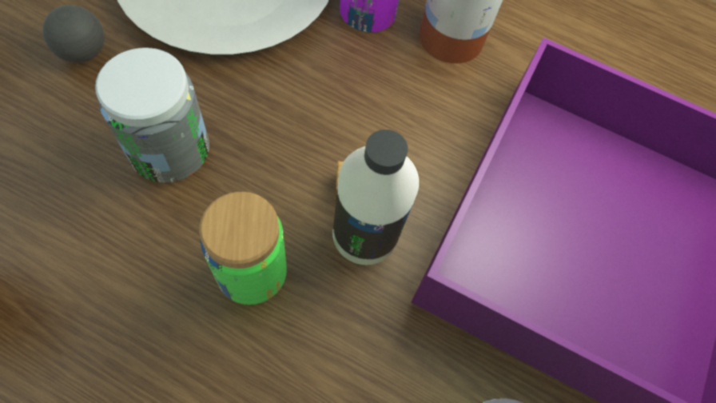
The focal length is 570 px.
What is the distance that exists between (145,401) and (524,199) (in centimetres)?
39.4

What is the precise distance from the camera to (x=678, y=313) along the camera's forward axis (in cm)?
53.1

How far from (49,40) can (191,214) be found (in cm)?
22.6

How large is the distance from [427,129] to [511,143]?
0.09m

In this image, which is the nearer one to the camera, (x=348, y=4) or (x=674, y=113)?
(x=674, y=113)

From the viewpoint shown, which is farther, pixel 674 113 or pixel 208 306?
pixel 674 113

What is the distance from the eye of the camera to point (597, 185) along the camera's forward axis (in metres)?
0.58

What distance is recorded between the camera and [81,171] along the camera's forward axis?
546 mm

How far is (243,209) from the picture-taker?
1.392ft

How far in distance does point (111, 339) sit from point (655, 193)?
21.37 inches

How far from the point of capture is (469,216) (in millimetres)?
556

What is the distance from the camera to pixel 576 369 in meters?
0.46

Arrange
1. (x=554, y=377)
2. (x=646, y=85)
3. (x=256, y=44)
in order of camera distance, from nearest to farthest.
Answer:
(x=554, y=377)
(x=646, y=85)
(x=256, y=44)

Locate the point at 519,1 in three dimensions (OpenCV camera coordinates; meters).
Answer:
(0.196, -0.244, 0.690)

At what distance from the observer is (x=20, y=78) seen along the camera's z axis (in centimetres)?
58.5

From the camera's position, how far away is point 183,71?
1.549 feet

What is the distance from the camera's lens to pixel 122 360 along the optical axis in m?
0.48

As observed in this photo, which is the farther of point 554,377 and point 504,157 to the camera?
point 504,157

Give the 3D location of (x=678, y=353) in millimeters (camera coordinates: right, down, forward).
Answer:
(291, 138, 514)

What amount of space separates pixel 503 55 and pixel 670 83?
195 millimetres

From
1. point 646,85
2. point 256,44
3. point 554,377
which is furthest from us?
point 256,44

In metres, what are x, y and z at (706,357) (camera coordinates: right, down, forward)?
(0.317, 0.141, 0.515)

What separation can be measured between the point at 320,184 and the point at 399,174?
163 mm
